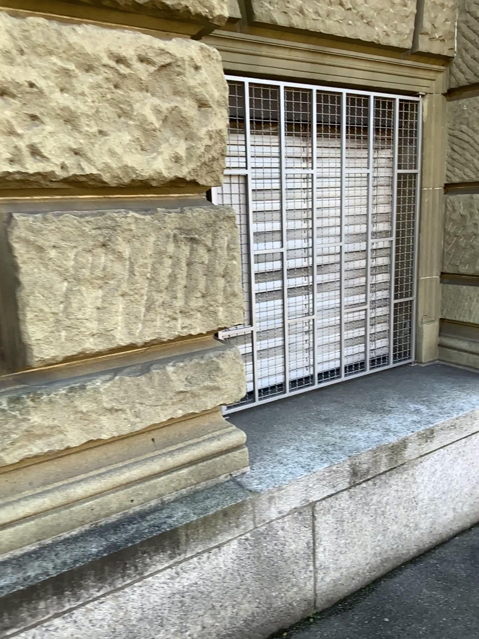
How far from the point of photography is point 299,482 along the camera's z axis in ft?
6.47

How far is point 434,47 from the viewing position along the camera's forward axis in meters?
2.79

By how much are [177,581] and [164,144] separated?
4.61 feet

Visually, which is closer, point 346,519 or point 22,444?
point 22,444

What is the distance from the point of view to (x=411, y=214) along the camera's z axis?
3.09 meters

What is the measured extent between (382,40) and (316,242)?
3.37ft

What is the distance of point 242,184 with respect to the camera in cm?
235

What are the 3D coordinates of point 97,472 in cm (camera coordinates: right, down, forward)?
(-45, 51, 169)

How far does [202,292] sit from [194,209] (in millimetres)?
273

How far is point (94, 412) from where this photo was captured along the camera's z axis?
1613mm

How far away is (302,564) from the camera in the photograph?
2.06 metres

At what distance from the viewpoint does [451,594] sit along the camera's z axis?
85.7 inches

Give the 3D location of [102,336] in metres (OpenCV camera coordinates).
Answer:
(-0.41, 0.07, 1.60)

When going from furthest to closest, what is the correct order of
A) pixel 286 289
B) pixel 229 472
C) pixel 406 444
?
1. pixel 286 289
2. pixel 406 444
3. pixel 229 472

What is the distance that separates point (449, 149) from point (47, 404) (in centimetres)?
256

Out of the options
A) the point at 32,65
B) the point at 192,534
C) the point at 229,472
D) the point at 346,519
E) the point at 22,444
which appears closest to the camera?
the point at 32,65

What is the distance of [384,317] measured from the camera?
3148mm

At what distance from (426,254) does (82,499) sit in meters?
2.32

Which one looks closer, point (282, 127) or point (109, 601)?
point (109, 601)

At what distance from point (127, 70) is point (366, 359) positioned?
2181 millimetres

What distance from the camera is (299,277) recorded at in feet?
9.21

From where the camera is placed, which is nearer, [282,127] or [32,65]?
[32,65]

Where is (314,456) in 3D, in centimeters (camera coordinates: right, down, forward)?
(30, 57, 210)
